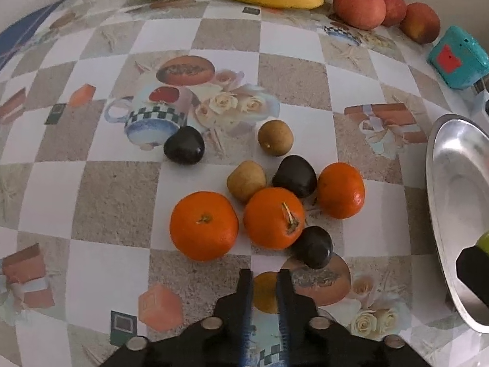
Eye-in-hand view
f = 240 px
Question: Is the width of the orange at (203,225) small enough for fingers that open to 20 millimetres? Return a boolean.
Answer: false

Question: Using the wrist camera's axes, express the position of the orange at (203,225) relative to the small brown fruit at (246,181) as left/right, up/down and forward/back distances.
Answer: left: 21 millimetres, down: 25 millimetres, back: 21 millimetres

